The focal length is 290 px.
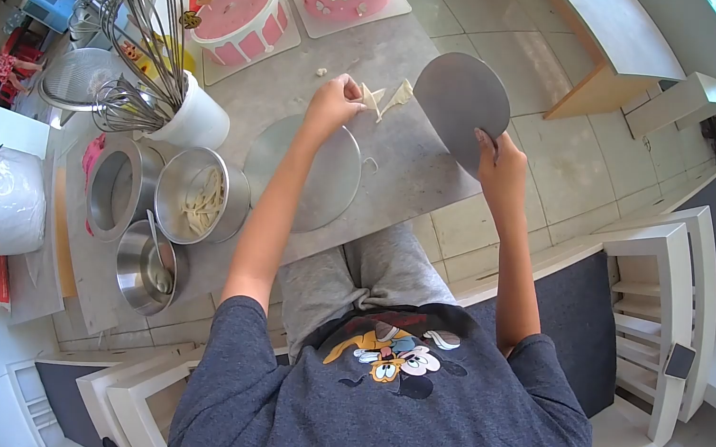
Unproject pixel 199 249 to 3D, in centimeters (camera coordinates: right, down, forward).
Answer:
(-27.2, 4.3, 44.8)

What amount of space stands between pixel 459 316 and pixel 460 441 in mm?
218

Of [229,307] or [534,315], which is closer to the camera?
[229,307]

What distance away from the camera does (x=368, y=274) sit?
19.87 inches

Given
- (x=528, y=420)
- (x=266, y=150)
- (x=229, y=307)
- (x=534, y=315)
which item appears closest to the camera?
(x=528, y=420)

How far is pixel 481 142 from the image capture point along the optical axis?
32.4cm

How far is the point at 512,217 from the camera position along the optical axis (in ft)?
0.996

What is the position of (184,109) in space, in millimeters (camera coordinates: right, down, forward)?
(-238, -161, 330)

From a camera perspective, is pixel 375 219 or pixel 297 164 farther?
pixel 375 219

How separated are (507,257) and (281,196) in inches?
11.04

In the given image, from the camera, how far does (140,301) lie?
391 mm

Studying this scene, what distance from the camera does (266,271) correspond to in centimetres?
33.4

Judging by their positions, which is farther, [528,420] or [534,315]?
[534,315]

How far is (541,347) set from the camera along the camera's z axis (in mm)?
264

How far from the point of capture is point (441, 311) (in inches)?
15.43

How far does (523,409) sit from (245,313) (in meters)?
0.276

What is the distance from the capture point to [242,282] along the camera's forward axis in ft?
0.998

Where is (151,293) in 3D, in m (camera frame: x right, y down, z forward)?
(-0.380, 0.125, 0.427)

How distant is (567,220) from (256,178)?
990mm

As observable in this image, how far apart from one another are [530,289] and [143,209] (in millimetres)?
606

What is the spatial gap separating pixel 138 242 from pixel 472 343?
0.556m

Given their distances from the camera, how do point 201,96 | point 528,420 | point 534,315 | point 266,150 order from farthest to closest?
point 266,150
point 201,96
point 534,315
point 528,420

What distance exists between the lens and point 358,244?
1.713 feet
